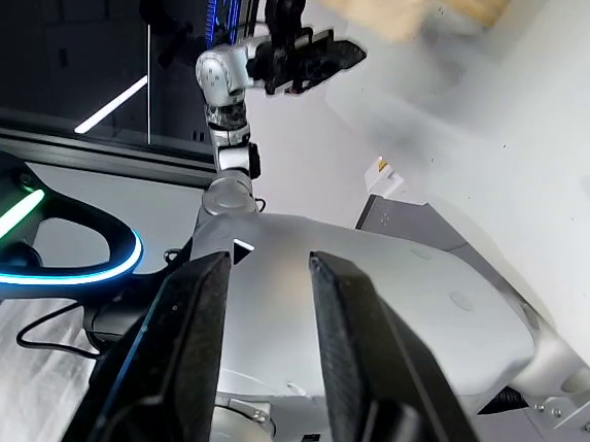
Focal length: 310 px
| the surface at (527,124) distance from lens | 335 mm |
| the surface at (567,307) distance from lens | 270 mm |
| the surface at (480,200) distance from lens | 380 mm |
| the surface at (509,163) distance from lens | 349 mm |
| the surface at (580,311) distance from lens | 260 mm |
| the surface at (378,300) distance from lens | 69 mm |
